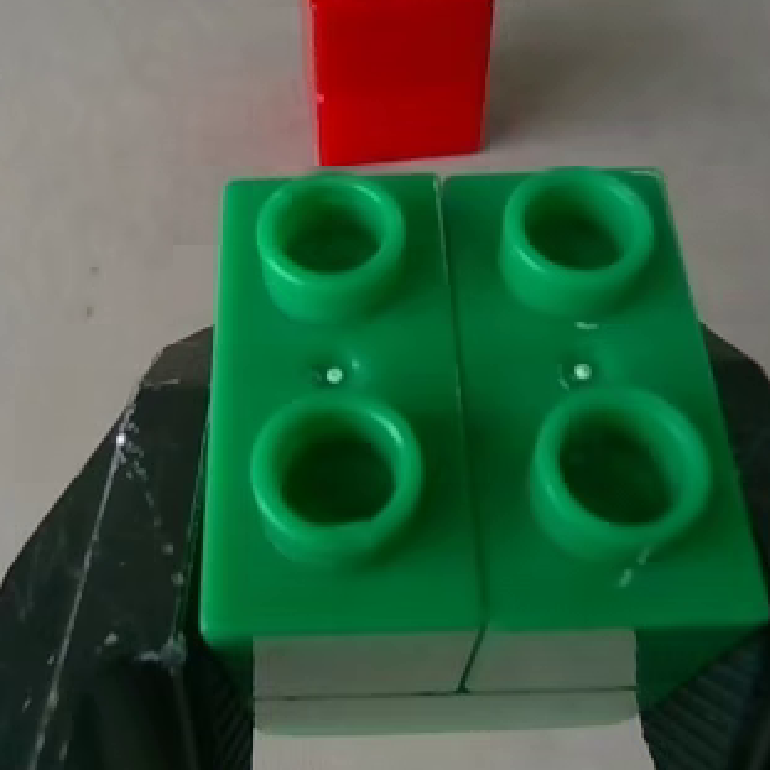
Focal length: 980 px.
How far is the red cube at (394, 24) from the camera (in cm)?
16.5
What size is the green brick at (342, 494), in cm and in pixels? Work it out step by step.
Real span ≈ 3.7 cm
Opposite edges: (342, 177), (342, 694)
Span in pixels = 694 - 177 = 517 px
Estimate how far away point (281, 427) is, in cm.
6.3
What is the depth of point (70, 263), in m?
0.178
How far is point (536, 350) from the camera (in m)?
0.069
